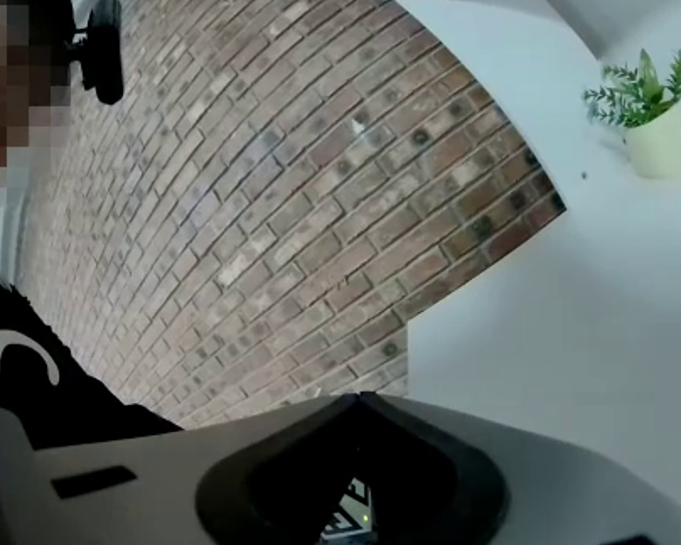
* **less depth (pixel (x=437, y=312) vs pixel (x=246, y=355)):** pixel (x=437, y=312)
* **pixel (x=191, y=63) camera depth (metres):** 0.57
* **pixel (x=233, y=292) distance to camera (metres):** 0.69
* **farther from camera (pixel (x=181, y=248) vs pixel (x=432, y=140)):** pixel (x=181, y=248)
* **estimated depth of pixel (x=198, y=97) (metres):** 0.59
